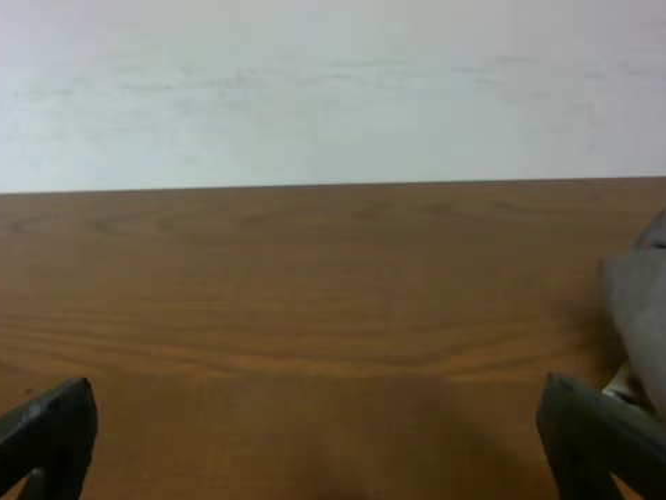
How far is the spot at pixel (552, 402) from me, looking through this camera?
About 92 mm.
is the camera less than 400 mm away from the spot at pixel (366, 189)
Write 1 for yes and 0 for no.
0
Can you tell how far the spot at pixel (422, 240) is from the camera?
About 486 mm.
Depth estimate for the spot at pixel (662, 45), please.
About 525 mm.
What's the straight distance from the spot at pixel (422, 240) over to the spot at pixel (124, 96)?
About 422 mm.
Compute the depth of the spot at pixel (522, 227) in camera coordinates.
About 504 mm.
The spot at pixel (333, 40) to the spot at pixel (552, 402), how far?
About 523 mm.
Estimate, in the real 3D scene, the distance from the spot at pixel (662, 45) to the spot at pixel (522, 227).
About 268 mm.
